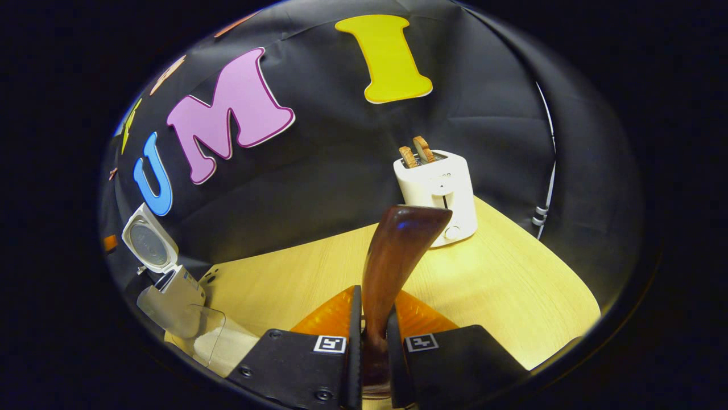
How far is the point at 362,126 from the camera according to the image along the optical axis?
0.35m

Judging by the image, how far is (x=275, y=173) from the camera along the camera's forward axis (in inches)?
15.09

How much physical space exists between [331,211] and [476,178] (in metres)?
0.39

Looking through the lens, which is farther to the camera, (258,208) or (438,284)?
(258,208)

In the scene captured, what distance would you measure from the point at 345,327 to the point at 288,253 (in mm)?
484

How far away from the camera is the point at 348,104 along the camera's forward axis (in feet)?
1.05

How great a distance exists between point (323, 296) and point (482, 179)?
0.48 meters

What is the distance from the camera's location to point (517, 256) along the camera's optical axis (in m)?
0.20

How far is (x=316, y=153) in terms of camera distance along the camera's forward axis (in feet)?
1.23

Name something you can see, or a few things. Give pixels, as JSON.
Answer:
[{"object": "spoon", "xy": [393, 256]}]

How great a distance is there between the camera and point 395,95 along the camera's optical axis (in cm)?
31.5

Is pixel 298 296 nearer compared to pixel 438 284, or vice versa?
pixel 438 284

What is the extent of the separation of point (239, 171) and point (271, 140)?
0.12 metres

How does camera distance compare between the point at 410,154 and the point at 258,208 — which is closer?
the point at 410,154

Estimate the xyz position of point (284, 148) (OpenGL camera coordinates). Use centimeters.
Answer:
(-18.0, 15.3, -35.2)

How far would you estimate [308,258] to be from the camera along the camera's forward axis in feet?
1.47

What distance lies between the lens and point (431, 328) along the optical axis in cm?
7.5

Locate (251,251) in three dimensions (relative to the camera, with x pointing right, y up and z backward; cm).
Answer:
(-39.8, -16.5, -53.3)
